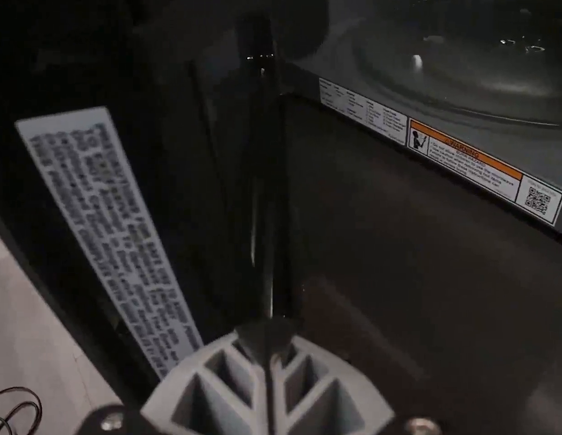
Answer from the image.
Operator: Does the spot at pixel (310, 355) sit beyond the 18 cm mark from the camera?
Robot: no
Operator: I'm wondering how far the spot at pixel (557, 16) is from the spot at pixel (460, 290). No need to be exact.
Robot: 38 cm
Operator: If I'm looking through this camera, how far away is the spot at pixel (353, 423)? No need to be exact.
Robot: The depth is 8 cm.
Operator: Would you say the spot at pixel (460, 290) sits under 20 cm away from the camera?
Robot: no
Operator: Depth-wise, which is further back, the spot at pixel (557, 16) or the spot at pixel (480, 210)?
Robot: That would be the spot at pixel (557, 16).
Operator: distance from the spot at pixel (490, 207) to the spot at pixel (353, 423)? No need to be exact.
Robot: Roughly 28 cm.
